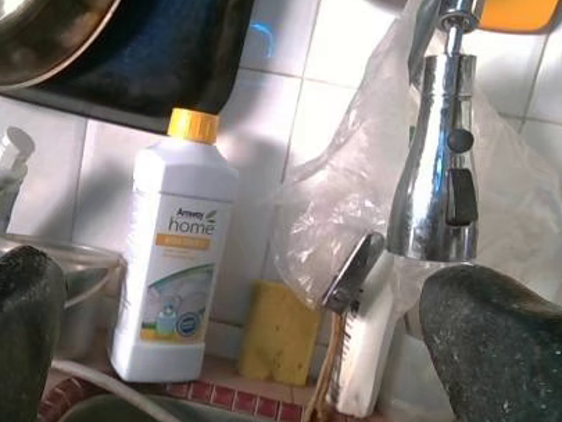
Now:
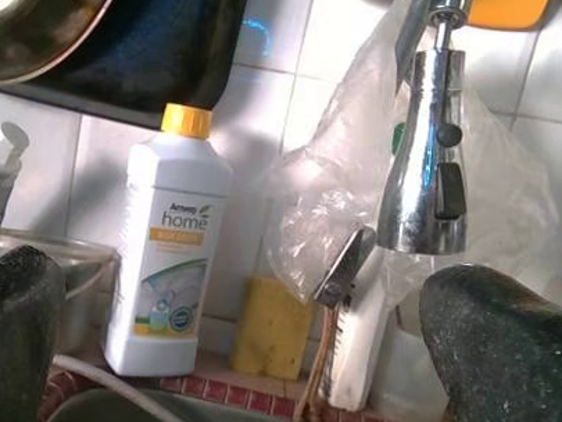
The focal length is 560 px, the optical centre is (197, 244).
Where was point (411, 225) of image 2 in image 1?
[422, 231]
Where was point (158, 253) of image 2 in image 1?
[165, 258]
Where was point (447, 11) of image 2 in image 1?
[458, 15]
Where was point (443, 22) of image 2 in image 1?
[453, 26]
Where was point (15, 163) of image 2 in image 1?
[21, 168]
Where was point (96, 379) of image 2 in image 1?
[102, 385]
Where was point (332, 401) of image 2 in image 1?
[340, 407]
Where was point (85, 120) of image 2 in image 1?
[91, 124]
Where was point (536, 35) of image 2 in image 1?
[545, 38]
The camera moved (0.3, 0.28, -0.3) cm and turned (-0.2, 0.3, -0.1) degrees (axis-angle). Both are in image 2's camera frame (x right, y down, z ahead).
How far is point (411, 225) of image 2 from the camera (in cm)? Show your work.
Match in image 1: (422, 231)
Lens distortion: small
Without the rotation = (422, 231) rotated by (0.2, -0.3, 0.1) degrees = (419, 229)
Shift in x = 419 − 411 = 8 px, too small to triangulate
Estimated depth ≈ 31.5 cm
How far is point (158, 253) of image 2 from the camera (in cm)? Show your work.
Match in image 1: (165, 258)
Lens distortion: small
Without the rotation = (165, 258) rotated by (0.2, -0.3, 0.1) degrees = (162, 256)
Shift in x = 162 − 158 = 4 px, too small to triangulate
Estimated depth ≈ 44.6 cm
